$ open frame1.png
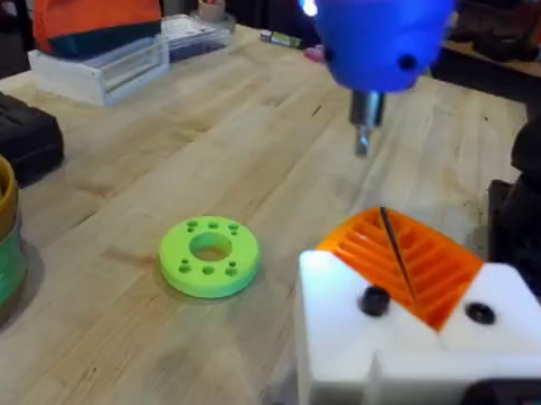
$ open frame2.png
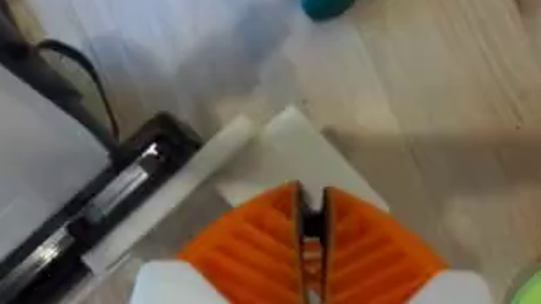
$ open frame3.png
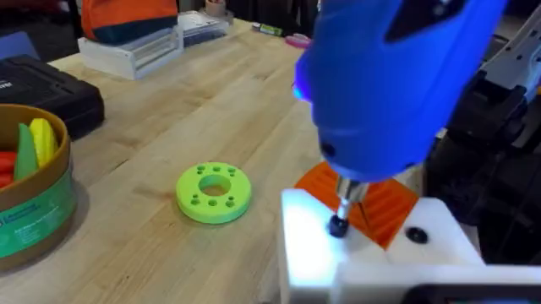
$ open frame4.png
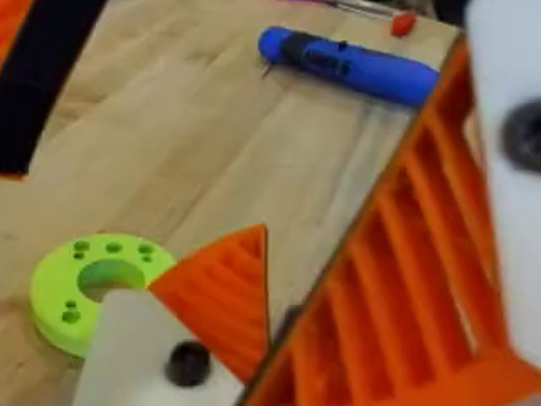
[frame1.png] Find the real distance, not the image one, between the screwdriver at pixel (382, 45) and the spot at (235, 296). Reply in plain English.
The real-world distance between the screwdriver at pixel (382, 45) and the spot at (235, 296) is approximately 270 millimetres.

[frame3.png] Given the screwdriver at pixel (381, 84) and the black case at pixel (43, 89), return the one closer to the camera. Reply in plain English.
Of the screwdriver at pixel (381, 84) and the black case at pixel (43, 89), nearest the camera position is the screwdriver.

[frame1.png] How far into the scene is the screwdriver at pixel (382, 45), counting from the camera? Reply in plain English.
The camera is separated from the screwdriver at pixel (382, 45) by 121 millimetres.

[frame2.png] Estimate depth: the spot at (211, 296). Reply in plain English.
Relative to the camera, the spot at (211, 296) sits at a depth of 151 millimetres.

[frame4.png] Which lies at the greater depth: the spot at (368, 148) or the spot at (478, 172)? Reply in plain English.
Looking at the spot at (368, 148) and the spot at (478, 172), the one further back is the spot at (368, 148).

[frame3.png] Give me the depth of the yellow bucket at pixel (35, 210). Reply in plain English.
The yellow bucket at pixel (35, 210) sits 250 millimetres from the camera.

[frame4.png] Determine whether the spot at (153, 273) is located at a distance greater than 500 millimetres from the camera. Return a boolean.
false

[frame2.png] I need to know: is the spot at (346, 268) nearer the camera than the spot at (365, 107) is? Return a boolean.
true

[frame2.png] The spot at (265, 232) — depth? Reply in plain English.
The spot at (265, 232) is at a depth of 171 millimetres.

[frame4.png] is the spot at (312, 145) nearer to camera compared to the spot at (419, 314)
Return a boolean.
false

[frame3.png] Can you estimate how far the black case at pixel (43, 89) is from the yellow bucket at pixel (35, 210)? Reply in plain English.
Straight-line distance, the yellow bucket at pixel (35, 210) to the black case at pixel (43, 89): 222 millimetres.

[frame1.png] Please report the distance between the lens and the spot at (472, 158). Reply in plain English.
The spot at (472, 158) has a depth from the camera of 613 millimetres.

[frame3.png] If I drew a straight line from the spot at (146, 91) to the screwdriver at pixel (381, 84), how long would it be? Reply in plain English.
Taking depth into account, the spot at (146, 91) and the screwdriver at pixel (381, 84) are 547 millimetres apart.

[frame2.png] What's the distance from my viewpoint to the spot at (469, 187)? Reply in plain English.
Seen from the camera, the spot at (469, 187) lies at a depth of 378 millimetres.

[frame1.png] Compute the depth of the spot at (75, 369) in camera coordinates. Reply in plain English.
The spot at (75, 369) is at a depth of 284 millimetres.

